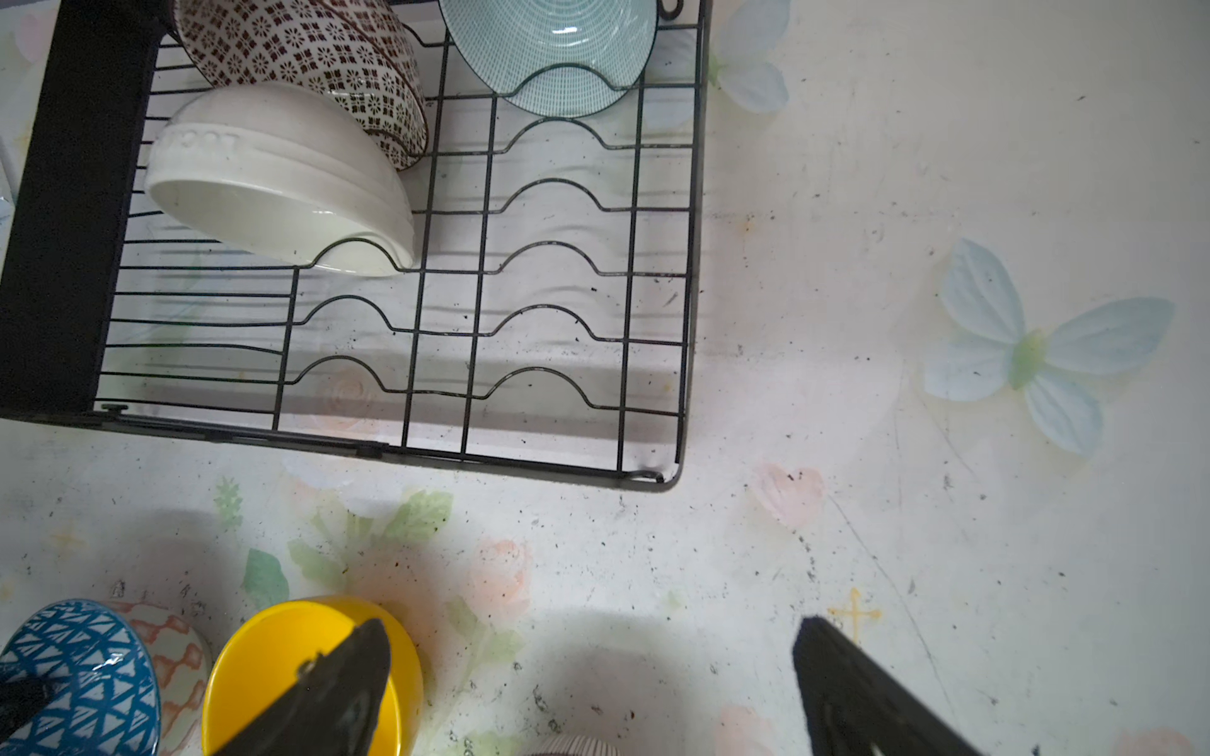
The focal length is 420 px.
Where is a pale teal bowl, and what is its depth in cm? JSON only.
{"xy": [514, 38], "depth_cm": 25.6}
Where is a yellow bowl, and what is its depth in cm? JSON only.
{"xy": [296, 631], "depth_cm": 22.8}
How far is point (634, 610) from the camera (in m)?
0.24
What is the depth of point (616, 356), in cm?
25.5
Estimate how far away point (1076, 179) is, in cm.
22.7
